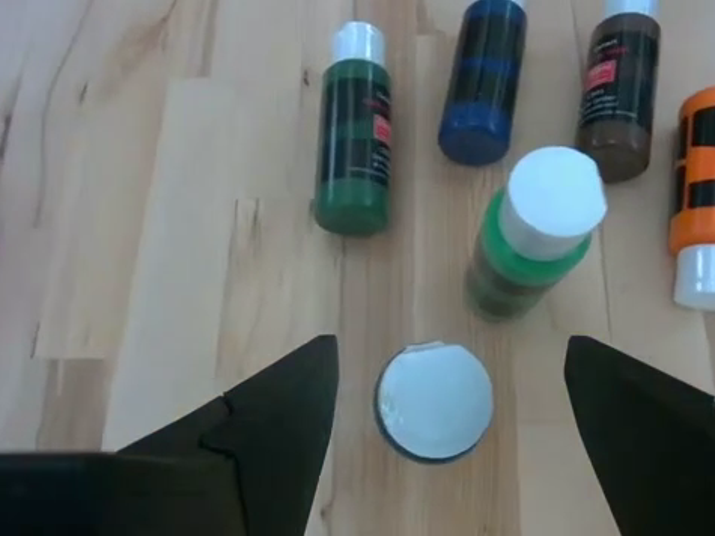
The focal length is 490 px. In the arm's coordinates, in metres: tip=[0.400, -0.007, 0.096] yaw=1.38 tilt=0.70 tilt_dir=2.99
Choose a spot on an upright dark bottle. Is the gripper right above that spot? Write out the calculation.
Upright dark bottle: pixel (432, 404)
Where the gripper would land: (462, 360)
Error right in the image ≈ -0.007 m
Error up in the image ≈ -0.011 m
Image right, in the arm's axes = (cos(yaw), sin(yaw)) = (cos(1.38), sin(1.38)) = (0.190, 0.982)
Image up, in the arm's axes = (-sin(yaw), cos(yaw)) = (-0.982, 0.190)
Move = error right × image right + error up × image up = -0.007 × (0.190, 0.982) + (-0.011) × (-0.982, 0.190) = (0.009, -0.009) m
Target = tip + move = (0.400, -0.007) + (0.009, -0.009) = (0.409, -0.016) m
Length of the move = √(0.009² + (-0.009)²) = 0.013 m
Lined up (within 0.02 m)? 0.013 < 0.02, so yes
